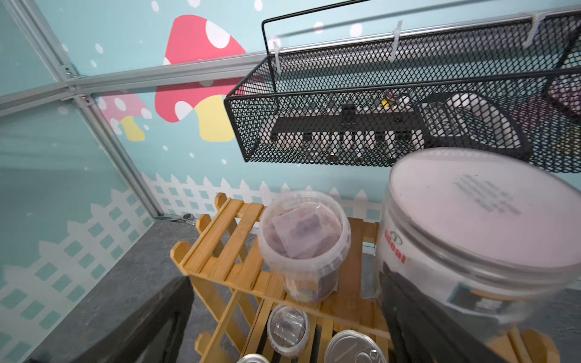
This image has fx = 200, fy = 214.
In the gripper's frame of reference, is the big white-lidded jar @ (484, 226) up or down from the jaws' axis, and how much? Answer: Up by 2.7 cm
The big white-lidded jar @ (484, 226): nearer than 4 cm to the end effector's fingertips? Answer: No
